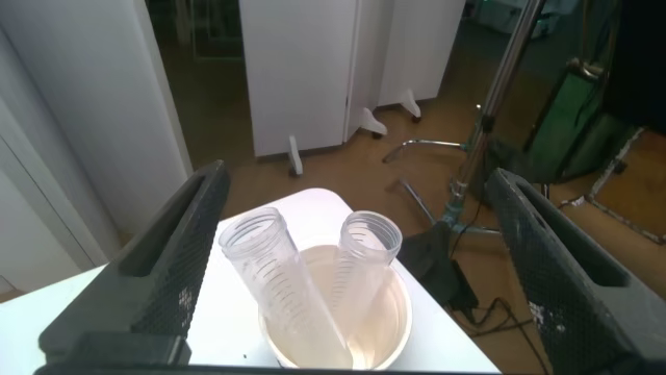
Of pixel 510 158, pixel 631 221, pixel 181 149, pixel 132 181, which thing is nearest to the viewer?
pixel 181 149

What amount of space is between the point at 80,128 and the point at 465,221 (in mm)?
1220

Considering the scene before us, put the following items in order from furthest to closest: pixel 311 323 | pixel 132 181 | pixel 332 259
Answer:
1. pixel 132 181
2. pixel 332 259
3. pixel 311 323

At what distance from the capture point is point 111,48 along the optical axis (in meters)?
0.681

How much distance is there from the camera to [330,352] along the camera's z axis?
6.21 inches

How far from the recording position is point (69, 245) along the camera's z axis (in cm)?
73.6

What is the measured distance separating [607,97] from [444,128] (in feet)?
2.354

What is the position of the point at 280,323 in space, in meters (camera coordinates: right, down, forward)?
(-0.023, 0.062, 0.158)

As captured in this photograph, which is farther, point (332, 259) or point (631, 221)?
point (631, 221)

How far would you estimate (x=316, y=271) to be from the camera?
0.185 m

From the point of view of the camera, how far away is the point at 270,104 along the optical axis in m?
1.279

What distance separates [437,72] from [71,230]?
170.6 cm

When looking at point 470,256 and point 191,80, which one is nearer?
point 470,256

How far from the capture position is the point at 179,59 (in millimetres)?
2060

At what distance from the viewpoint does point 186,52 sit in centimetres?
212.2

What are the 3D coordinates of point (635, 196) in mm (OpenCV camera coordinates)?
(1261, 22, 1381)

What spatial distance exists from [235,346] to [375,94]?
1.598 metres

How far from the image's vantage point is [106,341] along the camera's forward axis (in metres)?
0.061

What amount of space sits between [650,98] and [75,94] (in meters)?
1.553

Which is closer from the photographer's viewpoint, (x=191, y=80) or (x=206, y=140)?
(x=206, y=140)

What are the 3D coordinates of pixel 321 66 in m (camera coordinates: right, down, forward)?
(-0.034, -0.461, 1.246)

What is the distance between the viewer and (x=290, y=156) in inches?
54.79

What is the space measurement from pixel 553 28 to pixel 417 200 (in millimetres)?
2840
